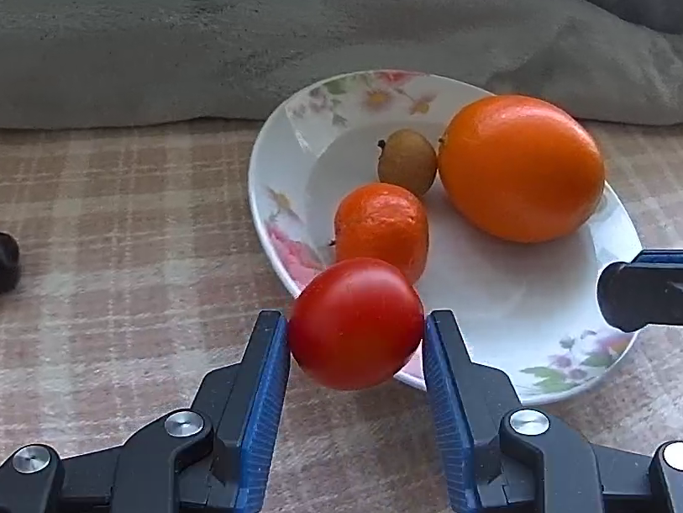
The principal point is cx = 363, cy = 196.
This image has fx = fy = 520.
how far is the tangerine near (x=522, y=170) from the camera along each axis (x right, y down, z forward)? give three numbers in inches. (2.6, -0.4, 7.8)
